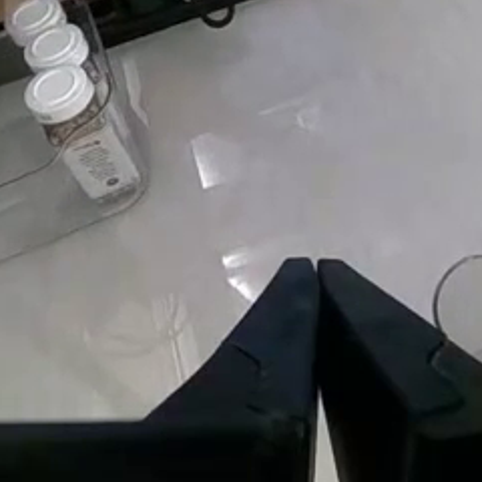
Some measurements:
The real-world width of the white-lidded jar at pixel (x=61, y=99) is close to 1.5 in.
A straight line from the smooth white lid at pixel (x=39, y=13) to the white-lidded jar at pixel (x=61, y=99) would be 4.0 in long.
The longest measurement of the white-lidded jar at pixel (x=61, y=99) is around 4.3 in.
